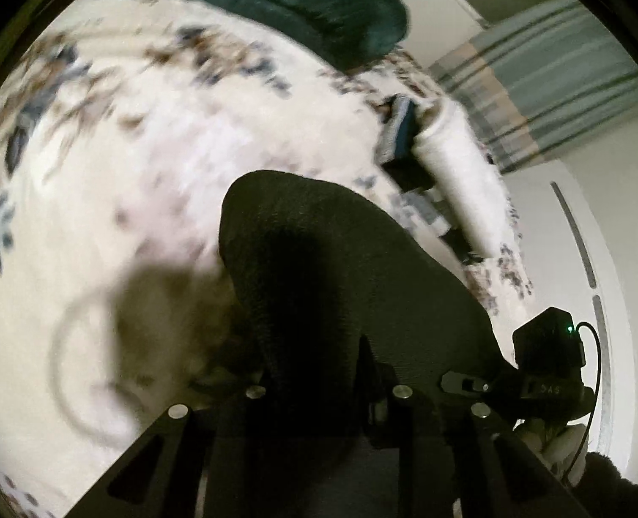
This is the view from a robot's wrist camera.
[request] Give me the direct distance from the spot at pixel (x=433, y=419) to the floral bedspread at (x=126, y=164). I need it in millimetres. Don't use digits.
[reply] two hundred thirty-eight millimetres
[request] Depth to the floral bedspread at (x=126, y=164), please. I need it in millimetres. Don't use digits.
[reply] one hundred forty-nine millimetres
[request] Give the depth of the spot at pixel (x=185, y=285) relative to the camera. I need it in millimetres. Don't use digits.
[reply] one hundred fifty-five millimetres
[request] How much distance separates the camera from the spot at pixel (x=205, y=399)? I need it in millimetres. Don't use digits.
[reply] one hundred thirty-six millimetres
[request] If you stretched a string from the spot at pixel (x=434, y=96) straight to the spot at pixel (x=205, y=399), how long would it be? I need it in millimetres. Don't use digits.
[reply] one thousand twenty-one millimetres
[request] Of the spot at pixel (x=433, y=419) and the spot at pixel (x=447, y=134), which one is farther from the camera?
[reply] the spot at pixel (x=447, y=134)
